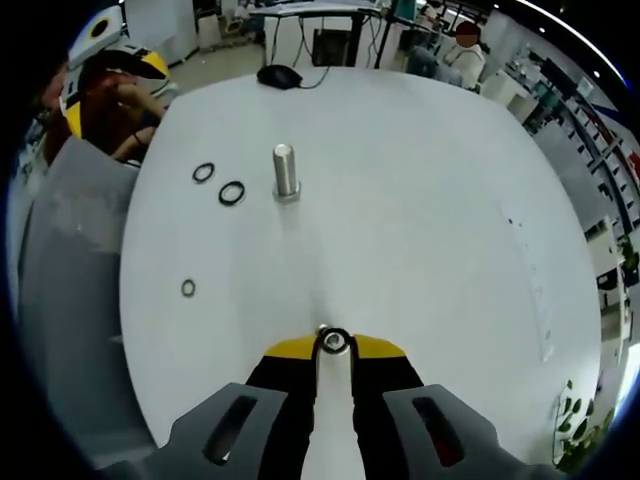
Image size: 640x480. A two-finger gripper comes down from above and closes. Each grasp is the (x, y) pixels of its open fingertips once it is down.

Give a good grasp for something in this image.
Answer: [[257, 176], [313, 168]]

